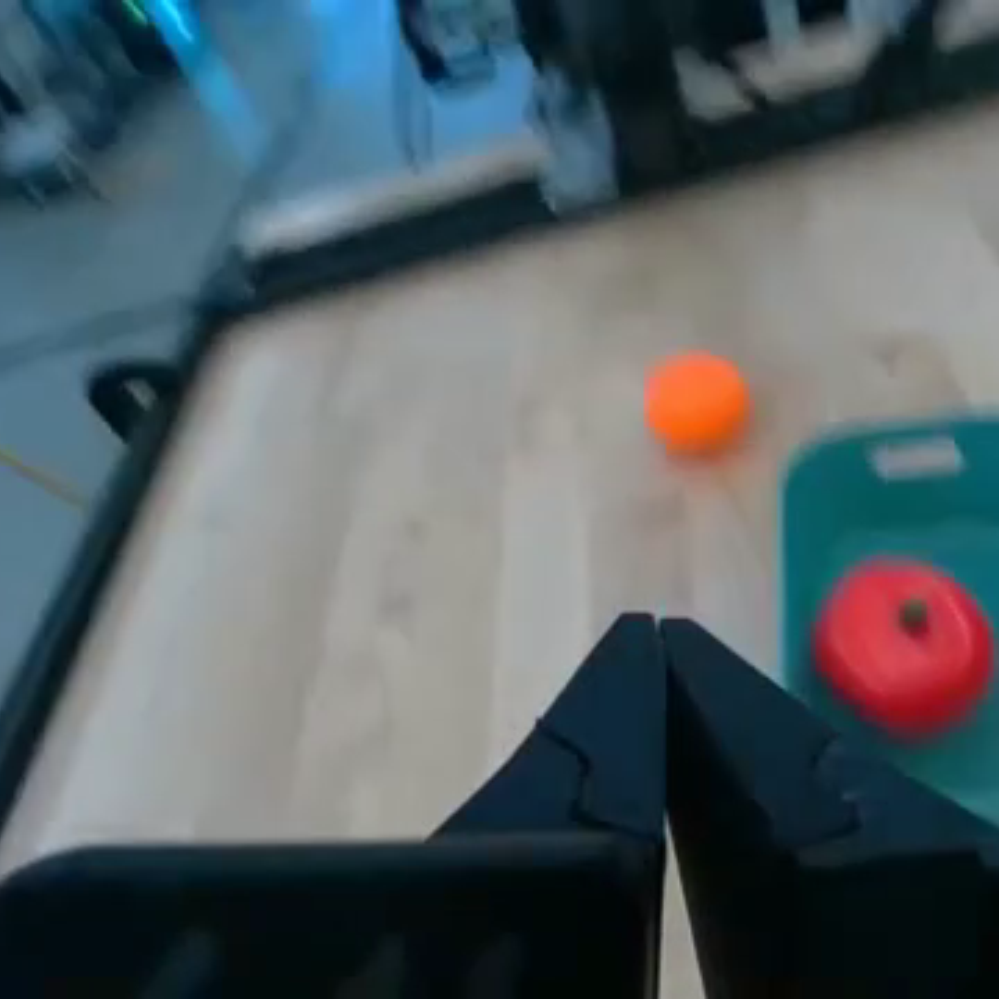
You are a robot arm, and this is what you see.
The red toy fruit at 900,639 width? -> ~5.8 centimetres
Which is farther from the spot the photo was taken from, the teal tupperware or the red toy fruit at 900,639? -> the teal tupperware
